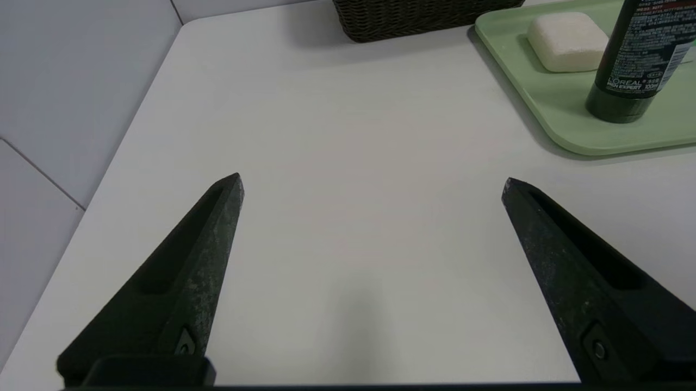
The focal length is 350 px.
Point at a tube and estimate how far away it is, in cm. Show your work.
Pixel: (635, 60)
Opposite edges: (607, 43), (675, 70)
Apparent size = √((675 - 607)² + (70 - 43)²) = 73 px
Physical size ≈ 5.5 cm
Depth = focal length · physical size / apparent size = 350 · 5.5 / 73 = 26.4 cm
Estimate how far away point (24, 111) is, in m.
0.279
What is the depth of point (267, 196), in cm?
30.6
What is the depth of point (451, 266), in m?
0.242
